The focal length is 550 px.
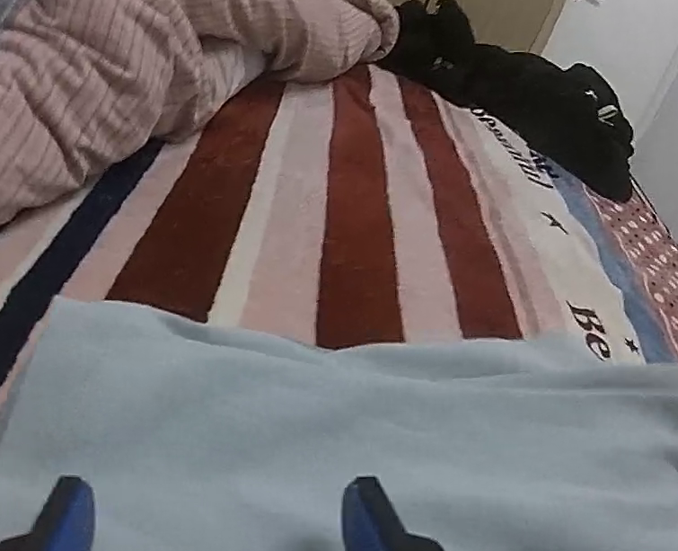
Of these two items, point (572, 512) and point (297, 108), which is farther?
point (297, 108)

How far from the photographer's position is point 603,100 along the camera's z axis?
1015mm

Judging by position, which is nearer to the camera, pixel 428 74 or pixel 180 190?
pixel 180 190

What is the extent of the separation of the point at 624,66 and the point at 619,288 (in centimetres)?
248.5

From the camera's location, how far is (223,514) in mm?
126

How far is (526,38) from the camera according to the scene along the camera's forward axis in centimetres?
195.5

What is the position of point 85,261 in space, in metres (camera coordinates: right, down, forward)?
(-0.189, -0.014, 0.385)

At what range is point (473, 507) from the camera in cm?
14.7

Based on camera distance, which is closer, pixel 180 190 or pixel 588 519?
pixel 588 519

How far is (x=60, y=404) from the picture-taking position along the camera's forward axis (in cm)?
12.4

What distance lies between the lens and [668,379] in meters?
0.199

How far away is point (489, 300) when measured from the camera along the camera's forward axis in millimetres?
539

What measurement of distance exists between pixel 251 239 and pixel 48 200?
0.179m

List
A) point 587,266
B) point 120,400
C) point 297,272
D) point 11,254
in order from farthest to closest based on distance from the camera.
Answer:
point 587,266 → point 297,272 → point 11,254 → point 120,400

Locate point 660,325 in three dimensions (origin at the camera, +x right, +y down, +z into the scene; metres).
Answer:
(0.455, 0.053, 0.675)

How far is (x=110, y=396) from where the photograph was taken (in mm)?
133

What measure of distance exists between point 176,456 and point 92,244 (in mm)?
317

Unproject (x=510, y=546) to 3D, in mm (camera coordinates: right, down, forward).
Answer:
(53, 75, 141)

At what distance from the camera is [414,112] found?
0.908 meters

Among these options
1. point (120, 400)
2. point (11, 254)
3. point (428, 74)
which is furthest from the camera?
point (428, 74)

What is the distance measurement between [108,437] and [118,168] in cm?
43.2

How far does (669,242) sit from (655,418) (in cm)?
99.5

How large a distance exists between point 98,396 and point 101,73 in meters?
0.382
